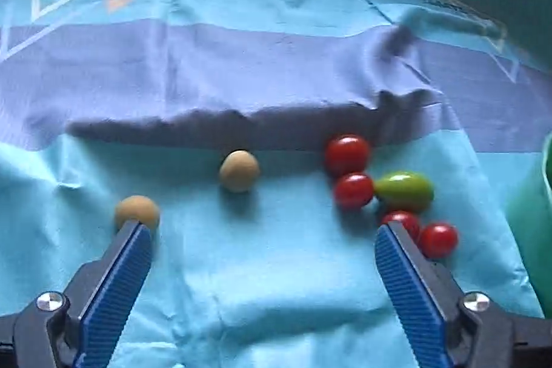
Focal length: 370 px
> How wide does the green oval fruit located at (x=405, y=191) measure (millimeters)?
Roughly 27 millimeters
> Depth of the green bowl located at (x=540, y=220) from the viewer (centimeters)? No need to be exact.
Roughly 19 centimeters
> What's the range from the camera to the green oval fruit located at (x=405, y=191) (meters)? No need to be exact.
Roughly 0.24 meters
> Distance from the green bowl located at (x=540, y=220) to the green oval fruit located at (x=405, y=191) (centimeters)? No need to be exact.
Roughly 10 centimeters
